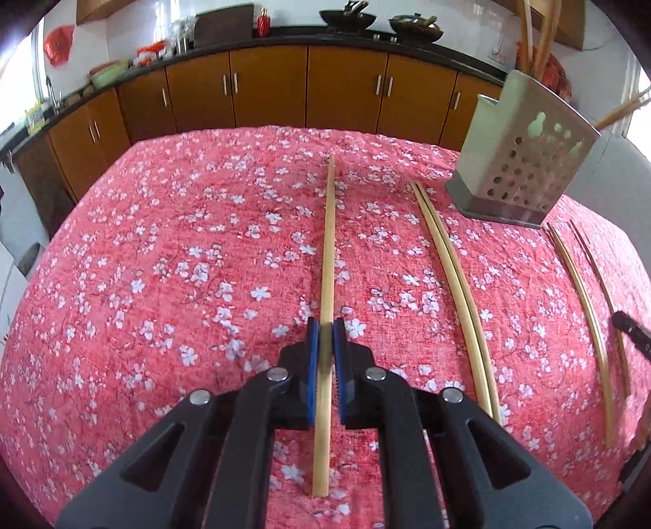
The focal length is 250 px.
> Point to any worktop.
(163, 244)
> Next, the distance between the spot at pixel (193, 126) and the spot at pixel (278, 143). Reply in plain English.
Somewhere around 1273 millimetres.
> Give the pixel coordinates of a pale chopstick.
(328, 244)
